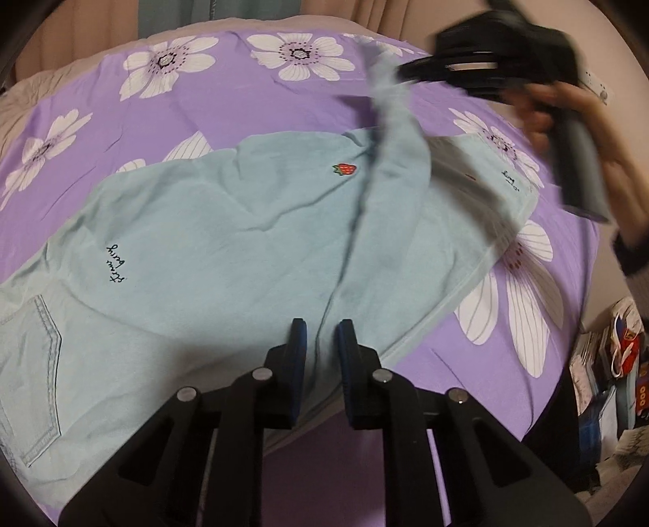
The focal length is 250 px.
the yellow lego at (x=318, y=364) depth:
not in the image
sensor-to-pale blue pants at (x=226, y=243) distance:
15cm
can see the purple sheet:
yes
